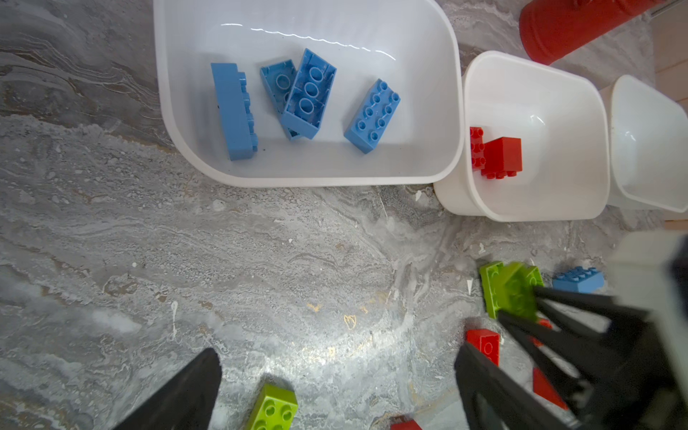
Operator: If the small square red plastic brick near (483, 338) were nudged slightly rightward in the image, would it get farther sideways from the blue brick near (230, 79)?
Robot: yes
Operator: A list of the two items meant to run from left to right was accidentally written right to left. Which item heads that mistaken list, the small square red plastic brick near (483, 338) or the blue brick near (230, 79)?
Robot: the small square red plastic brick
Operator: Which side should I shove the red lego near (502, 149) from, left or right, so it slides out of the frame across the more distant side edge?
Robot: right
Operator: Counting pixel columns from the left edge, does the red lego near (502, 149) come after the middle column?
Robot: yes
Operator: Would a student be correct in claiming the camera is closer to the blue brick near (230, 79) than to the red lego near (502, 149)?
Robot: yes
